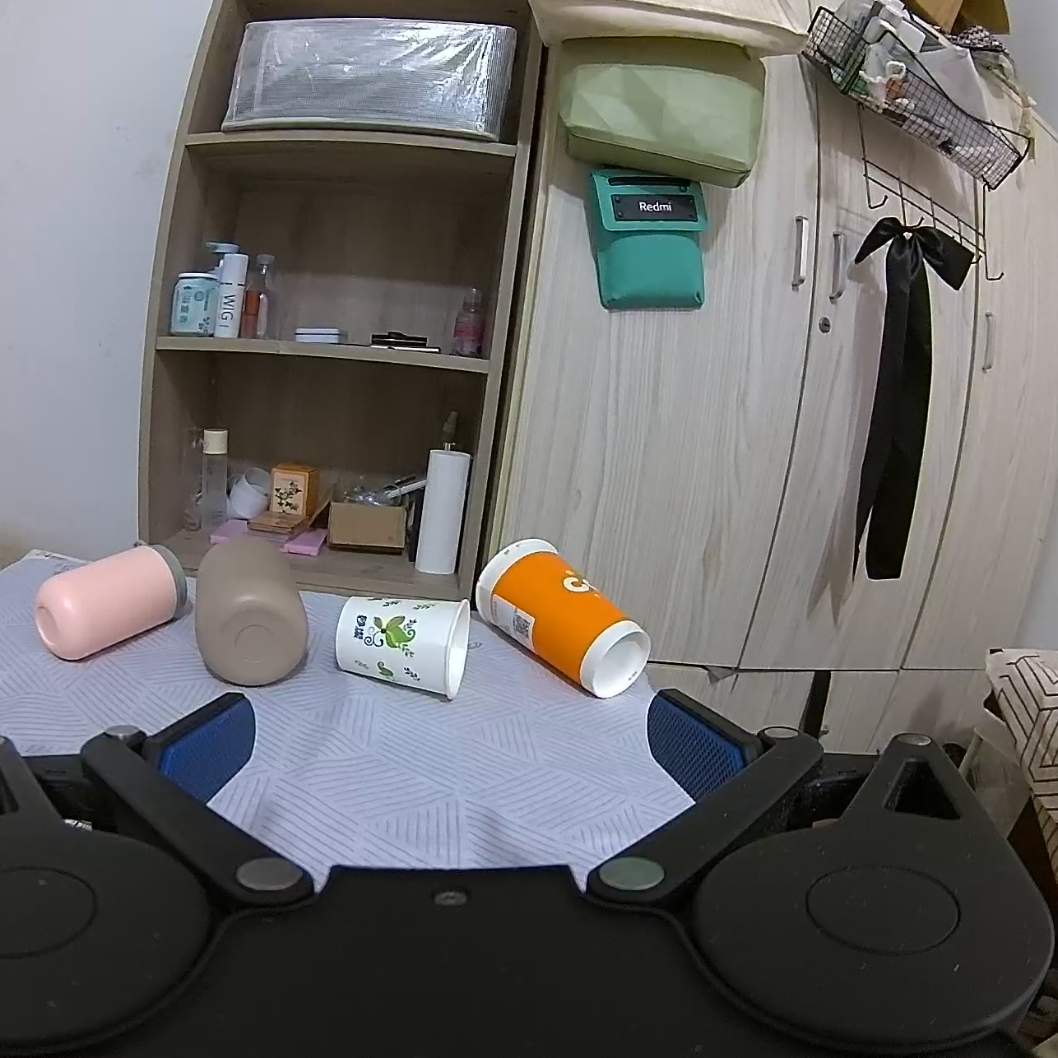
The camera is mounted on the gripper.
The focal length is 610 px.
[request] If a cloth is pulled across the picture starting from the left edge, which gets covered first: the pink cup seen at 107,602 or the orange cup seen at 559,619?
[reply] The pink cup.
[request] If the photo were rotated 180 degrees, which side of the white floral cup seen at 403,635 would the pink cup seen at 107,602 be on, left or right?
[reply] Right.
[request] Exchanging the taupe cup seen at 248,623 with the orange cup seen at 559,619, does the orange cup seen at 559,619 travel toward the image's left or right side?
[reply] Left.
